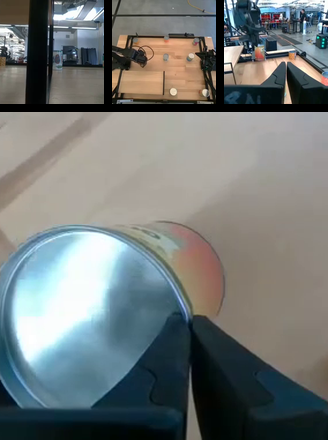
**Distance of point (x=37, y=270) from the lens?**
Maybe 0.131 metres.

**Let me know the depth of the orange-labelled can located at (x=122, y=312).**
Depth: 0.131 metres.

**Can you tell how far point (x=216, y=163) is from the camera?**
About 0.271 metres from the camera.

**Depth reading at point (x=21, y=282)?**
That's 0.132 metres.

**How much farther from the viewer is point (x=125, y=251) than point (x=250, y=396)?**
The gap is 0.065 metres.

